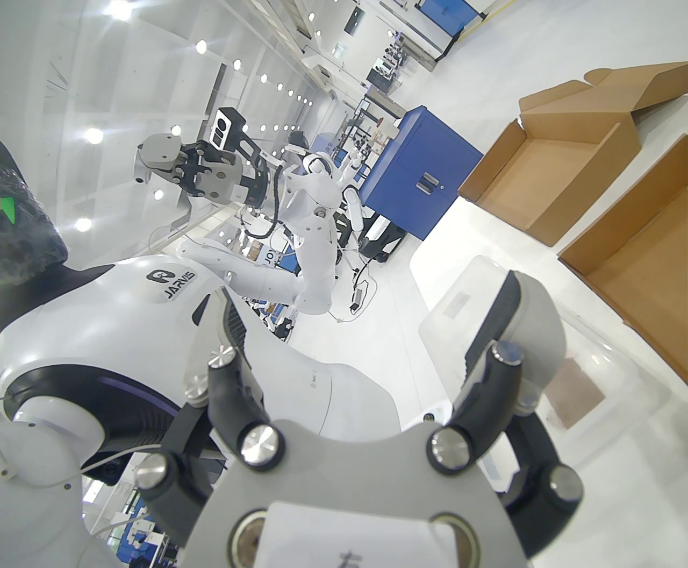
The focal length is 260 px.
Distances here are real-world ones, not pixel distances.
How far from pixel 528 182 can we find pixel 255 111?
5657mm

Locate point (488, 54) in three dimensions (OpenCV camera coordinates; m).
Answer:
(1.707, -2.728, 3.168)

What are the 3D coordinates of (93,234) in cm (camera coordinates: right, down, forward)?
(-340.4, -44.5, 308.3)

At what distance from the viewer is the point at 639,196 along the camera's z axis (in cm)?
31.6

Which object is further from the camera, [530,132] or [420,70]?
[420,70]

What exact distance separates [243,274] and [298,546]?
1.858 ft

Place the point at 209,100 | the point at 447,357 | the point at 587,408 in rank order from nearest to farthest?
1. the point at 587,408
2. the point at 447,357
3. the point at 209,100

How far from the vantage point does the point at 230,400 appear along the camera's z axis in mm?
70

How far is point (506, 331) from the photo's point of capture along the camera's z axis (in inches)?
3.15

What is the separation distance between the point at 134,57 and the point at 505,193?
3885 mm

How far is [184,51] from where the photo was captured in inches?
117.72

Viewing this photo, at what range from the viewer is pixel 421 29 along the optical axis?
4360 millimetres

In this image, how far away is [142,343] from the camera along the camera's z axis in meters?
0.295

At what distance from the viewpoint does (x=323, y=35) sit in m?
4.837

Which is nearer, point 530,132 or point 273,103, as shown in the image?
point 530,132

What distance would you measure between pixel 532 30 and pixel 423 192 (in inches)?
104.19

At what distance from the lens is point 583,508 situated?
0.846 ft

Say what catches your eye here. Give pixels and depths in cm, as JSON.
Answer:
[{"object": "blue metal cabinet", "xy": [424, 177], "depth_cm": 139.7}]
